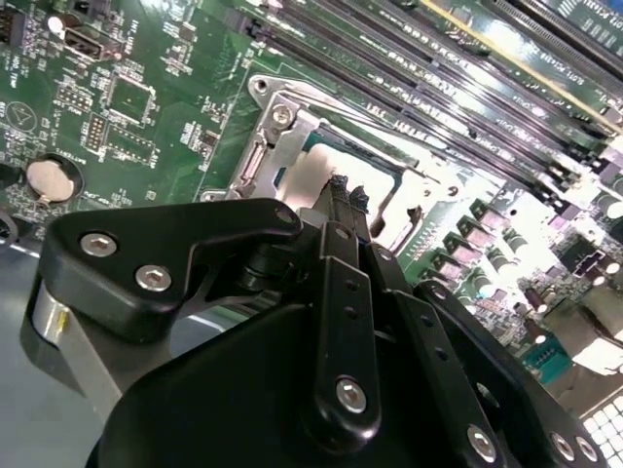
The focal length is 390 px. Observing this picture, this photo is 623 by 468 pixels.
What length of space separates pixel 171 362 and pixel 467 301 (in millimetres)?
170

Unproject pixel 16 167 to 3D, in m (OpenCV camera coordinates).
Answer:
(-0.132, -0.029, 0.172)

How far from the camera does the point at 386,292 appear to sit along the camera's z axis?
0.341 feet

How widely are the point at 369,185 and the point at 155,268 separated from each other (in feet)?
0.35

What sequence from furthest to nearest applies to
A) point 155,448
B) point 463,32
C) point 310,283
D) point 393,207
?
point 393,207
point 463,32
point 310,283
point 155,448

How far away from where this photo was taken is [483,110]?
0.15 meters

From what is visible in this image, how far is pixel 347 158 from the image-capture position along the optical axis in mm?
157

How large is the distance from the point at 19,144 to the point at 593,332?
0.27 meters

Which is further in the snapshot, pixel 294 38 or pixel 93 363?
pixel 294 38

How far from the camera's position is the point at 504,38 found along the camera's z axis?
140 millimetres

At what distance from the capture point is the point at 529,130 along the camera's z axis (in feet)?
0.51

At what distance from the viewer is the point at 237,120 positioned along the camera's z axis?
6.28 inches

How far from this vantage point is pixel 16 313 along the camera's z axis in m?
0.16

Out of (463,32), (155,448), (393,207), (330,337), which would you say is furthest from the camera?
(393,207)

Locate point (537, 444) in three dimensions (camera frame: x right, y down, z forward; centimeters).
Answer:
(4.6, 4.3, 7.7)

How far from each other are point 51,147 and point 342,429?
0.17 meters

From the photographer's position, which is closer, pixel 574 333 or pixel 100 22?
pixel 100 22

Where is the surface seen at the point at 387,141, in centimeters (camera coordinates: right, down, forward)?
(3.2, -3.7, 16.0)

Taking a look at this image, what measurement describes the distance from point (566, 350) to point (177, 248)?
193 mm

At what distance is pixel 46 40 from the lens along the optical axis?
14.6 centimetres

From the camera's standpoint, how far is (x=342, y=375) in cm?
6.5

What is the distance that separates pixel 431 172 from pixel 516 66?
0.163 ft

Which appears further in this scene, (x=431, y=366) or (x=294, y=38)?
(x=294, y=38)
